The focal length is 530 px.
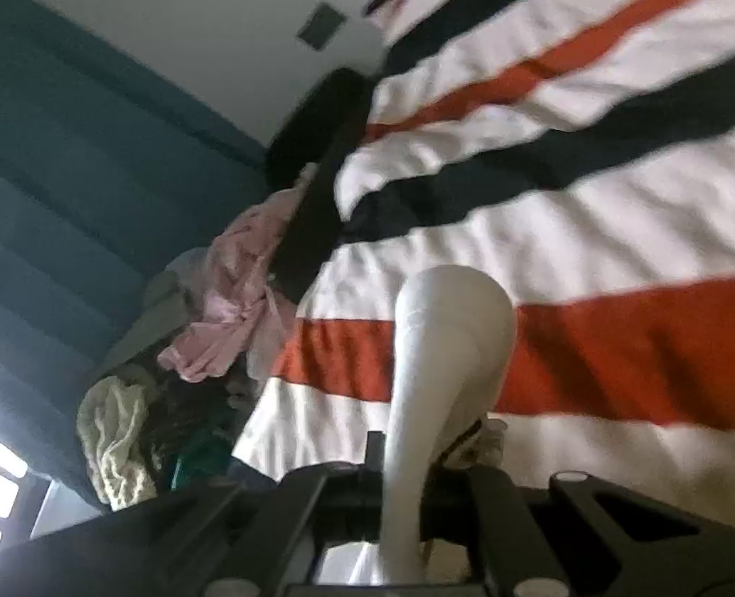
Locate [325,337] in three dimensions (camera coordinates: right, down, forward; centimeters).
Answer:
(-4.8, 4.3, 59.6)

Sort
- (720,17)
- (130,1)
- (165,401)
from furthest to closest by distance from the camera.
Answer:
(130,1)
(165,401)
(720,17)

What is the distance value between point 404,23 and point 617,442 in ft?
2.748

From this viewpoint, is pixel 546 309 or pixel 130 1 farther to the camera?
pixel 130 1

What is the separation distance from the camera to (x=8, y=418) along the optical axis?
1282mm

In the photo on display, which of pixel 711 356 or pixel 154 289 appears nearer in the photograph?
pixel 711 356

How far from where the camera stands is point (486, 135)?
0.546 m

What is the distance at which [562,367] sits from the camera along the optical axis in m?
0.302

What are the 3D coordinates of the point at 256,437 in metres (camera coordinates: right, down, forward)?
(-0.132, 0.163, 0.602)

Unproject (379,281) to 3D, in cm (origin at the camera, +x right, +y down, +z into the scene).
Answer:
(1.3, -1.8, 56.5)

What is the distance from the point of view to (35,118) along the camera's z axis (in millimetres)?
1540

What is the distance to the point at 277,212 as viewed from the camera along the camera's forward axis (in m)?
1.375

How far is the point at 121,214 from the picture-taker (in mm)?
1646

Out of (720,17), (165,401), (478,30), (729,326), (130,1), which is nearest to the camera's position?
(729,326)

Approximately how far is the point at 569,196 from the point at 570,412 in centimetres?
17.9

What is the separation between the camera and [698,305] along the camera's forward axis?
0.239 metres

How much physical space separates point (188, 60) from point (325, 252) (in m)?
1.083

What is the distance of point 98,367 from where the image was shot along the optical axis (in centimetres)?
145.4

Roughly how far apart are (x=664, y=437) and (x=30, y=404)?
162.5 centimetres

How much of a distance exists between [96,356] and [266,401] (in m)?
1.121

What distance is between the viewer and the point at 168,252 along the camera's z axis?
1700mm

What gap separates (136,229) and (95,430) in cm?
69.5

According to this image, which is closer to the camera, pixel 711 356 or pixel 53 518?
pixel 711 356
